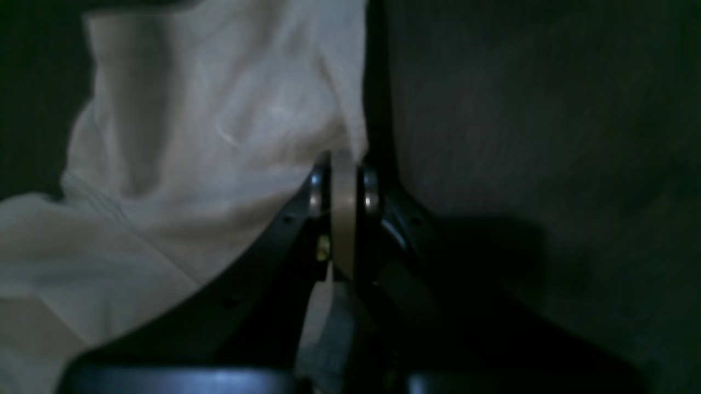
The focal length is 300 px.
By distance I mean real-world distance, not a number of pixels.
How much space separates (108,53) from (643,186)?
22.9 centimetres

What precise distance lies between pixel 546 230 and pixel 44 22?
0.968ft

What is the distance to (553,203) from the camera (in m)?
0.110

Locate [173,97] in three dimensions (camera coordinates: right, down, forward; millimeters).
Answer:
(-86, -48, 144)

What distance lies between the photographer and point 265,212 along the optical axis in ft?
0.431

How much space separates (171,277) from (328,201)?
102 millimetres

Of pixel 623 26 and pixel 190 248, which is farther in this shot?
pixel 190 248

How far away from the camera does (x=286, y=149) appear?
12.7 cm

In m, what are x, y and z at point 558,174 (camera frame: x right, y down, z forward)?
(0.075, -0.008, 0.109)

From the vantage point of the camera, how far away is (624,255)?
0.343 feet

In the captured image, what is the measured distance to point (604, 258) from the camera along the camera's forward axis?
10.6 cm

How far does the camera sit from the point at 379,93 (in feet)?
0.392

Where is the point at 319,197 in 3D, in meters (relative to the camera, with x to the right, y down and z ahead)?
(-0.010, 0.000, 0.092)

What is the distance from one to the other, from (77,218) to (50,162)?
5.5 centimetres

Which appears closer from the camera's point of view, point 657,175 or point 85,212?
point 657,175

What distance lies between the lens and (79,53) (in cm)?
17.3

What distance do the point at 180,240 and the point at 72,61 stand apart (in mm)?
134

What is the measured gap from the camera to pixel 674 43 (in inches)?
3.85

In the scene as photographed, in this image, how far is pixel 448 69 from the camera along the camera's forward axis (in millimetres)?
118

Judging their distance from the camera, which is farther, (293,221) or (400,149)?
(400,149)

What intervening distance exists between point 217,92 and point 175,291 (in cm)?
9.5
